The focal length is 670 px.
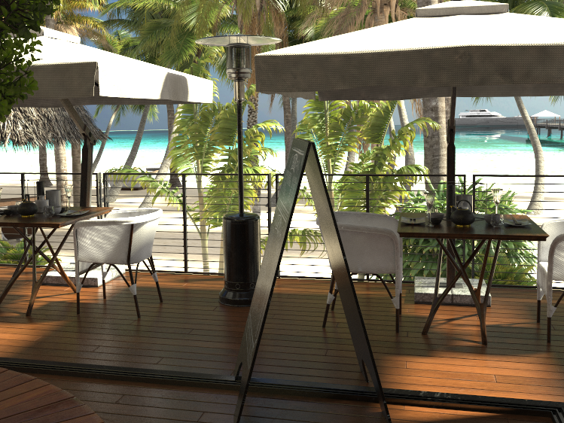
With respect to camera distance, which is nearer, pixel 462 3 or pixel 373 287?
pixel 462 3

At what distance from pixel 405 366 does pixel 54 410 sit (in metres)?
2.40

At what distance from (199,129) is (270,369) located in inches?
320

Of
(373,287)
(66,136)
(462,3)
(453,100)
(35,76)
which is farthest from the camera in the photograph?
(66,136)

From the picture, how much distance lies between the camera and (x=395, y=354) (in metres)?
4.32

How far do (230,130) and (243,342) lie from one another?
7321 mm

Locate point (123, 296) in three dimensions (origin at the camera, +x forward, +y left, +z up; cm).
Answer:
(572, 136, -73)

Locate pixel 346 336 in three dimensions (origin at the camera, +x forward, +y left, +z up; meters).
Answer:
(4.69, -0.44, -0.86)

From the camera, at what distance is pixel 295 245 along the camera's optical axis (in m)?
18.9

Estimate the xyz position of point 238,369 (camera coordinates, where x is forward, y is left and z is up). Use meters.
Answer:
(3.80, 0.25, -0.89)

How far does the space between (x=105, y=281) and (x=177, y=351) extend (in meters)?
1.52

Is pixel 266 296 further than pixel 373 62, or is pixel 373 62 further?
pixel 373 62

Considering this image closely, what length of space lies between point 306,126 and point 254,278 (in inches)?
310

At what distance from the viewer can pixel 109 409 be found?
3512mm

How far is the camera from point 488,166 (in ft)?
172

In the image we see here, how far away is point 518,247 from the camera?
10354 mm

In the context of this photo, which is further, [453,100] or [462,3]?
[453,100]

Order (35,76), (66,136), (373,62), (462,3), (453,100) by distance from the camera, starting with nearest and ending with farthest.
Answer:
(373,62)
(35,76)
(462,3)
(453,100)
(66,136)

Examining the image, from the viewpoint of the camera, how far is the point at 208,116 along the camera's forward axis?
1159cm

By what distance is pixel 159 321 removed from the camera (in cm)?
504

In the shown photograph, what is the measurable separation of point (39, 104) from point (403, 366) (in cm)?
460

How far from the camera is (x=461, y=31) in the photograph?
3.90 metres

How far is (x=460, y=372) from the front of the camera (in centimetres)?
404
